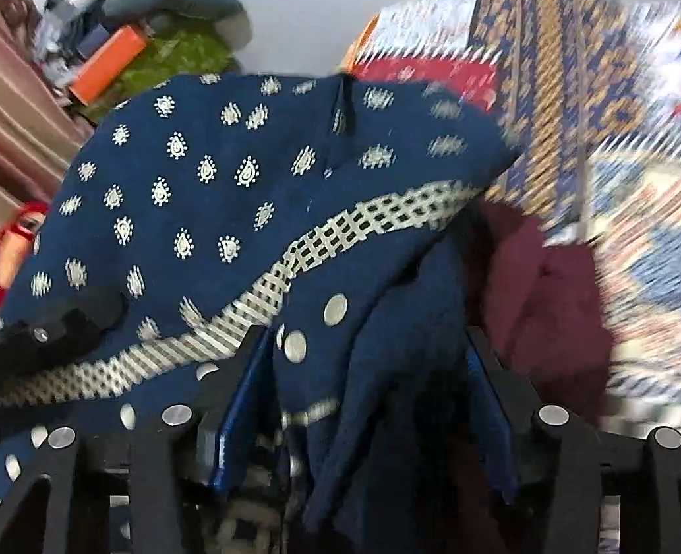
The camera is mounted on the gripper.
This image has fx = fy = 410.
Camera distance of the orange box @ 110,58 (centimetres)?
It's 92.0 centimetres away.
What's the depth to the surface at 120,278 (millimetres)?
It's about 141 millimetres away.
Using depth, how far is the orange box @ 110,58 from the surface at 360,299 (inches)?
Approximately 48.7 inches.
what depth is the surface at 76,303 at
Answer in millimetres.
Approximately 121 millimetres.
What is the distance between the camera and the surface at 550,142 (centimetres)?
Maybe 30.0 centimetres.
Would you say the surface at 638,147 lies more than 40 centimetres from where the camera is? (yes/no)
No.
